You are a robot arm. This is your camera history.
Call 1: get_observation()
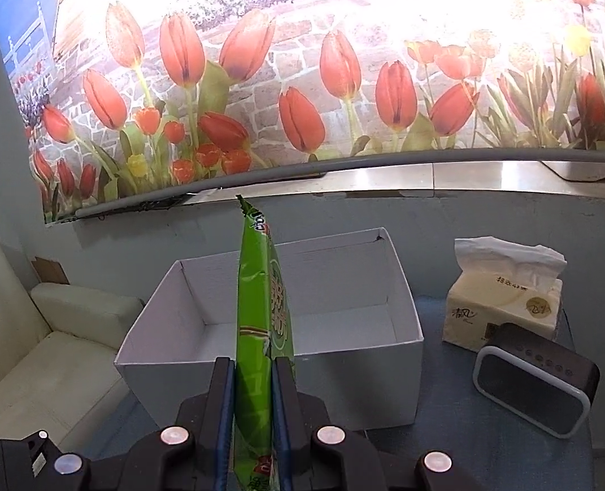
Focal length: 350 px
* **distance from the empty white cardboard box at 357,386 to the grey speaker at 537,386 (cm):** 17.8
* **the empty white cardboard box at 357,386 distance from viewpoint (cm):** 27.8
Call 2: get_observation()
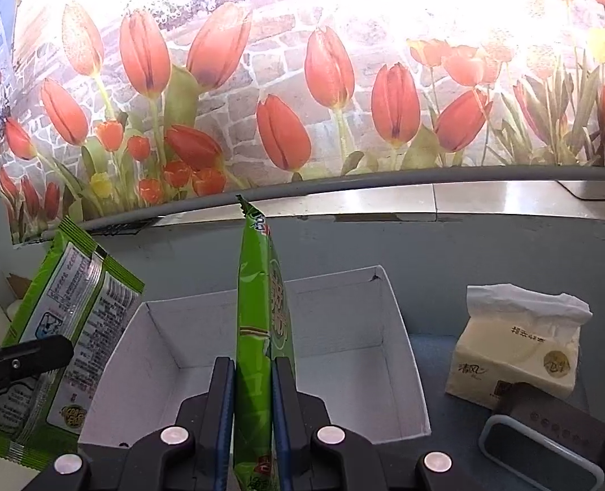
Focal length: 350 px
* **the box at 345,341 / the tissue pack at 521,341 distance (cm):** 20.6
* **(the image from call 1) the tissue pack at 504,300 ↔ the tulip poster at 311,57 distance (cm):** 38.7
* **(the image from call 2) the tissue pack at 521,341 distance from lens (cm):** 27.5
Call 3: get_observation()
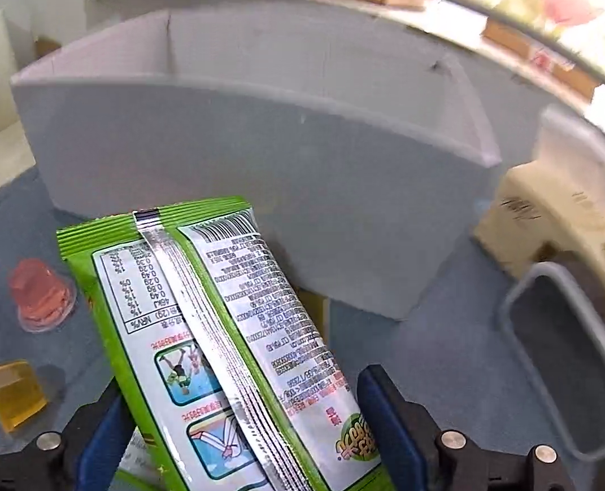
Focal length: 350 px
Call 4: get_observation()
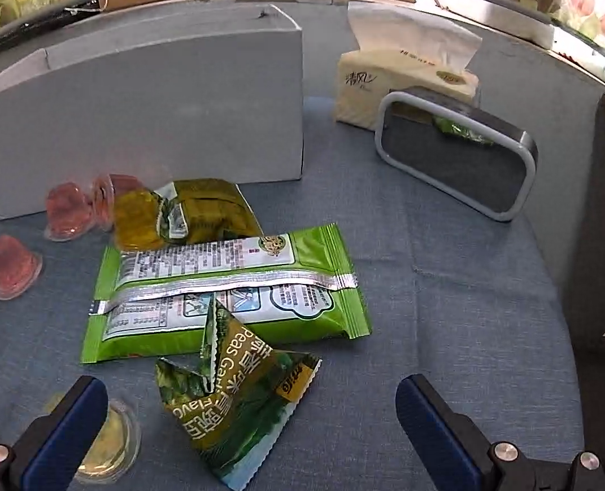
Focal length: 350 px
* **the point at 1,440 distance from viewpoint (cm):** 10.8
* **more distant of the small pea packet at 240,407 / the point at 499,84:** point at 499,84
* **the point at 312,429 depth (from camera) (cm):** 14.0
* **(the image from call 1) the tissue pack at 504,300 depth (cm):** 32.5
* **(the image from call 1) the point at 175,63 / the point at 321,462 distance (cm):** 57.6
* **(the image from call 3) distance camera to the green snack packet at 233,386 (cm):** 8.5
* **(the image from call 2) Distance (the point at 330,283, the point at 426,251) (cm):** 16.7
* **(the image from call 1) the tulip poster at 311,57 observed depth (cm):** 43.7
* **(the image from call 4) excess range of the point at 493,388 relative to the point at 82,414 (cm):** 7.8
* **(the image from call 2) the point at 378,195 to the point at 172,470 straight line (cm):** 47.9
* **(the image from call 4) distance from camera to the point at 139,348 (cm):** 15.4
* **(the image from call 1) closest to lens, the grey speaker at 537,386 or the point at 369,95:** grey speaker at 537,386
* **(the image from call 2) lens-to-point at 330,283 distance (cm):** 37.2
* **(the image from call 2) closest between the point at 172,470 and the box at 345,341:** point at 172,470
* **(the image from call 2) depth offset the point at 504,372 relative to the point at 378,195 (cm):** -23.5
